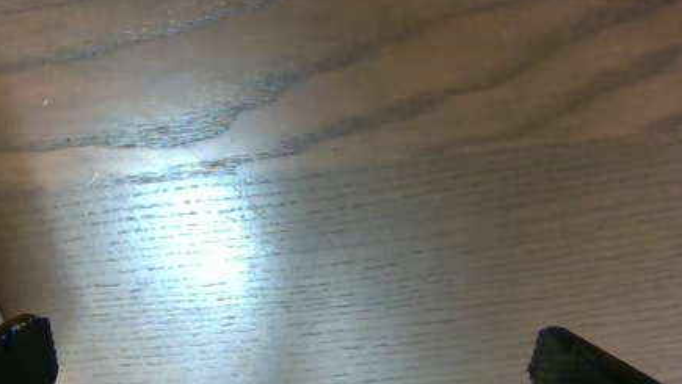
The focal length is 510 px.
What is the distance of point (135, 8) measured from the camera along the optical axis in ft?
0.503

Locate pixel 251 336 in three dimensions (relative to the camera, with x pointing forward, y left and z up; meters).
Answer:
(0.221, 0.039, -0.063)

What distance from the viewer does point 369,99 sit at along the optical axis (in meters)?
0.173

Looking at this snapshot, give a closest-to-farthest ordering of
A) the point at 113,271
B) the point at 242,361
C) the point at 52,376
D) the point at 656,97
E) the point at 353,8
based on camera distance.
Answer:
the point at 52,376, the point at 353,8, the point at 656,97, the point at 113,271, the point at 242,361

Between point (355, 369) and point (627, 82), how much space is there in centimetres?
15.7

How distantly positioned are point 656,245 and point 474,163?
8.3cm

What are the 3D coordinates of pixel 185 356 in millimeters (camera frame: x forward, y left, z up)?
(226, 70, -74)

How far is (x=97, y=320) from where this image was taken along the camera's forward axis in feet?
0.700

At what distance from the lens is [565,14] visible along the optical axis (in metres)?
0.164

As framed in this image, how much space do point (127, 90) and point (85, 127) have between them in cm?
2.2

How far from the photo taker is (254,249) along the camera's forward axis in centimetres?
20.0

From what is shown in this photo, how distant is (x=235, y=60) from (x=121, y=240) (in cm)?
8.7

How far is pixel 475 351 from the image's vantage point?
0.232 metres

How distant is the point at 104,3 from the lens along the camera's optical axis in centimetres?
15.2

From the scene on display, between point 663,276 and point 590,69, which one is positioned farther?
point 663,276

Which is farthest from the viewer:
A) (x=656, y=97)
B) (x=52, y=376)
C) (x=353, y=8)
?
(x=656, y=97)

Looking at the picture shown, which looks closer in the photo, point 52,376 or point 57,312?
point 52,376

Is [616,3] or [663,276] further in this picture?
[663,276]

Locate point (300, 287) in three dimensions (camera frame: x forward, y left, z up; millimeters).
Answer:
(210, 17, -39)

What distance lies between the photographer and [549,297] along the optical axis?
21.9 centimetres

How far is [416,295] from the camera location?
0.215 m

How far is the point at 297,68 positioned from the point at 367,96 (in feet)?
0.084

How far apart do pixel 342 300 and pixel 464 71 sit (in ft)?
0.339
